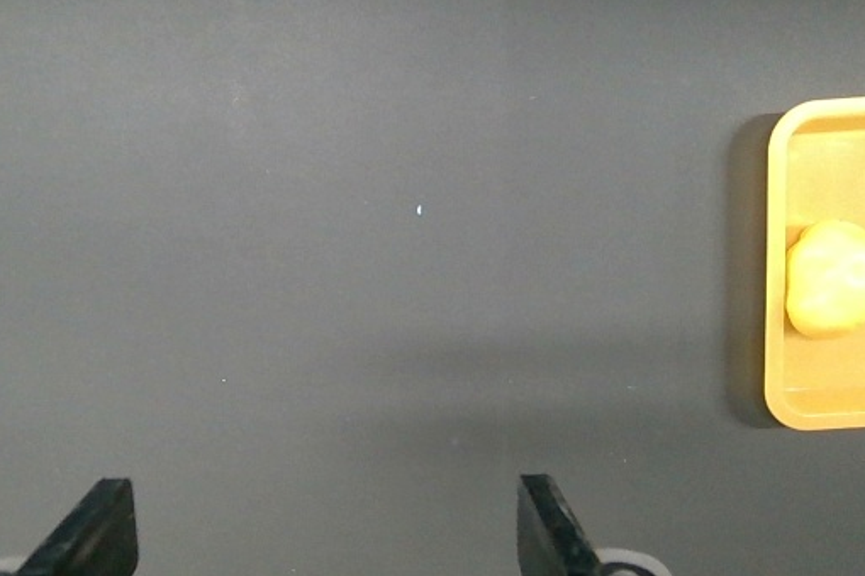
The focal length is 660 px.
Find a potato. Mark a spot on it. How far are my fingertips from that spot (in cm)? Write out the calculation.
Where the fingertips would meet: at (328, 519), depth ≈ 16.4 cm
Potato: at (835, 278), depth ≈ 49.6 cm
Ahead = object depth - fingertip depth = 49.6 - 16.4 = 33.2 cm
Right of the fingertips ≈ 36.5 cm
Down from the fingertips ≈ -5.7 cm
Straight-line distance = √(ahead² + right² + down²) = √(33.2² + 36.5² + (-5.7)²) = 49.7 cm
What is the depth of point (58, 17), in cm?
52.2
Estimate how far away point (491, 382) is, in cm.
55.8
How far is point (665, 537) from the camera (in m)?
0.575
